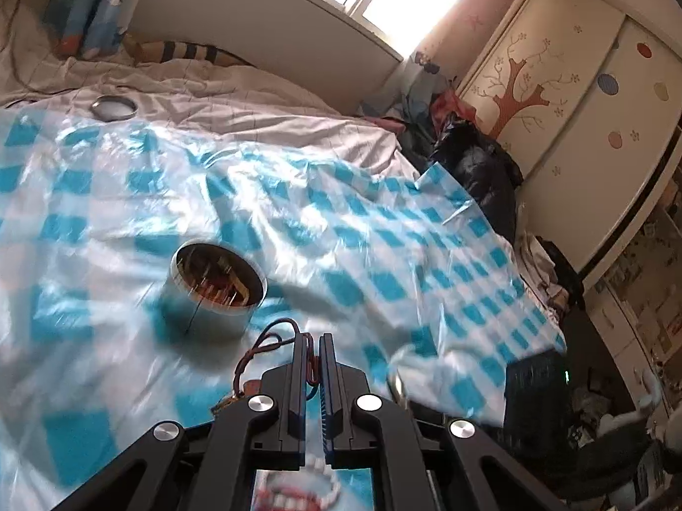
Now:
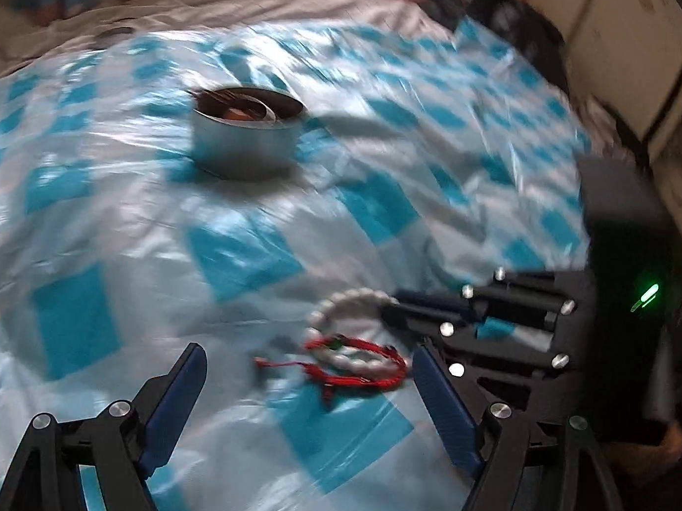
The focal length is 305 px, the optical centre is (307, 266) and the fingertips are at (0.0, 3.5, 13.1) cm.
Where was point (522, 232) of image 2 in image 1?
[431, 401]
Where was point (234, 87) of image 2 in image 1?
[210, 242]
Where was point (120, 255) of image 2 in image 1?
[123, 409]
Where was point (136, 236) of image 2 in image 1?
[134, 395]
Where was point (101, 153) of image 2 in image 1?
[96, 288]
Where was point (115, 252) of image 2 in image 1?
[120, 404]
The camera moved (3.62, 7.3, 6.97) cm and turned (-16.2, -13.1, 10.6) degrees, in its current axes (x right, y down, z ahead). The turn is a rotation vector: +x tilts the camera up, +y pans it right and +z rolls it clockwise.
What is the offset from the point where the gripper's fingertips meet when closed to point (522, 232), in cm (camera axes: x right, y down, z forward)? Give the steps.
In image 1: (431, 401)
Lens distortion: too large to triangulate
Depth by eye ≈ 24.8 cm
Right of the camera ≈ 21.5 cm
Down from the camera ≈ -3.4 cm
Offset = (right, down, depth) - fingertips = (21.5, -3.4, 24.8) - (0.0, 3.5, 13.1) = (21.5, -6.9, 11.7) cm
Would the fingertips close on that exact spot? no
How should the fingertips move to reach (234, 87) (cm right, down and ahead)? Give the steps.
In image 1: (210, 242)
Lens distortion: too large to triangulate
Depth by eye ≈ 24.5 cm
Right of the camera ≈ -6.8 cm
Down from the camera ≈ -16.9 cm
Offset = (right, down, depth) - fingertips = (-6.8, -16.9, 24.5) - (0.0, 3.5, 13.1) = (-6.8, -20.4, 11.4) cm
Would the fingertips close on that exact spot? no
